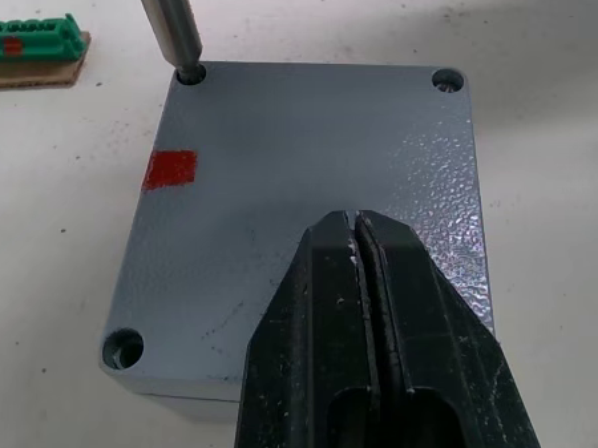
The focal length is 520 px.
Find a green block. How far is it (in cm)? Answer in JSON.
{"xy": [33, 40], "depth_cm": 19.6}
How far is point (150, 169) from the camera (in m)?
0.112
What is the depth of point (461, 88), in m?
0.124
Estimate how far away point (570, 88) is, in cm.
19.6
